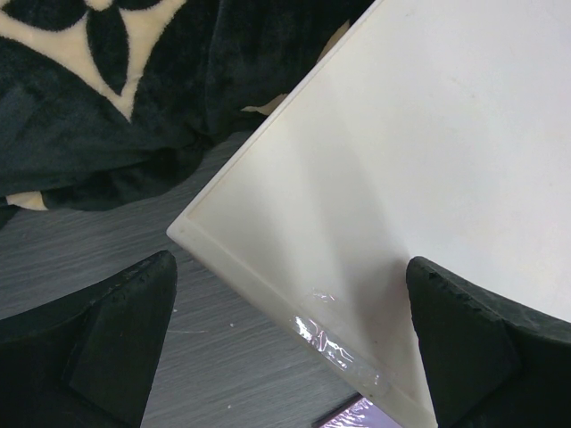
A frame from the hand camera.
1. So how far away from us is the spot at (369,82) in this picture in centimetres?
16.9 cm
2. So how far away from us is the spot at (334,253) in this picture in centimetres?
15.2 cm
3. So how far away from us is the spot at (294,31) in this picture in centimetres?
28.0 cm
4. So how far away from us is the spot at (252,235) in this picture in centimetres?
14.9 cm
5. So how far away from us is the spot at (345,81) in this picture in centimetres?
16.7 cm
6. So how far away from us is the spot at (247,55) in this picture in centimetres?
28.2 cm
